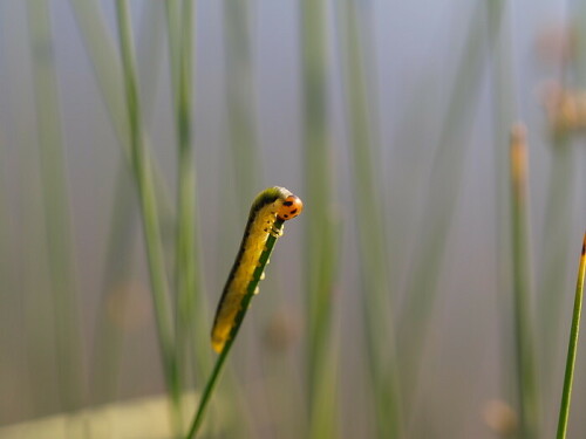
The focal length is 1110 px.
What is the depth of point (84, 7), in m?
0.188
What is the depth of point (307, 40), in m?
0.188
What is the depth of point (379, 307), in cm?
18.6
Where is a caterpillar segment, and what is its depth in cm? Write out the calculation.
Pixel: (251, 255)
Endpoints: (212, 347), (283, 187)
Apparent span = √((283 − 212)² + (347 − 187)²) = 175 px
Physical span ≈ 2.0 cm
Depth = focal length × physical span ÷ apparent span = 1110 × 2.0 ÷ 175 = 12.7 cm
